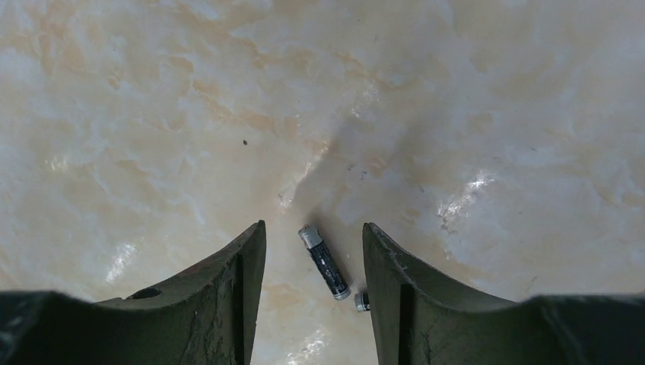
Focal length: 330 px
Estimate how much forward motion is left before the fingertips draw level with the battery at x=314, y=243. Use cm. Leave out the unit. 0.6
